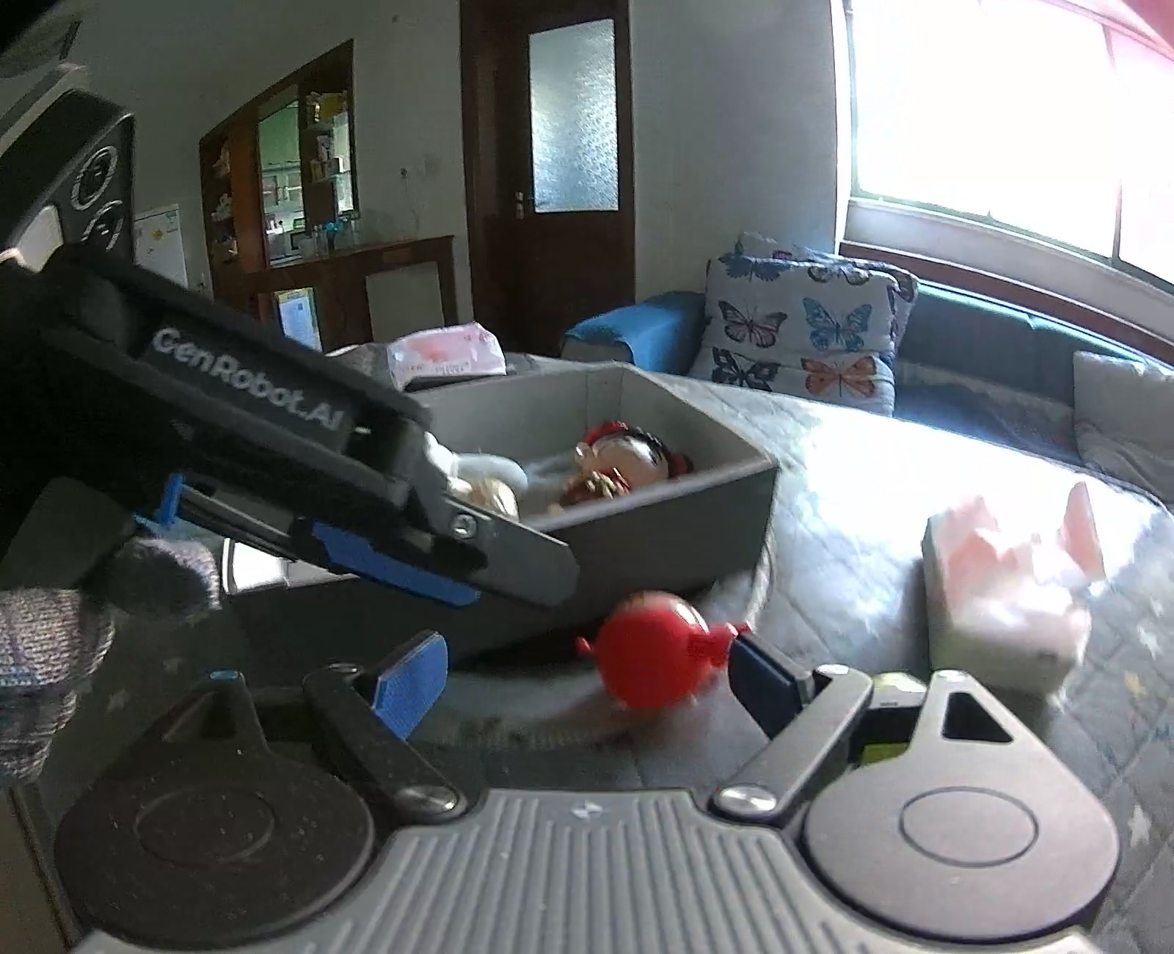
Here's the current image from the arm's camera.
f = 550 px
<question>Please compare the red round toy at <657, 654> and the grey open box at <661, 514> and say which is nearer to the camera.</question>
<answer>red round toy</answer>
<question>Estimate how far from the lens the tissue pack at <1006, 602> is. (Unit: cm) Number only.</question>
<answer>19.3</answer>
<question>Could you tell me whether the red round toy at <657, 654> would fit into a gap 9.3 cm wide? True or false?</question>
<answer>True</answer>
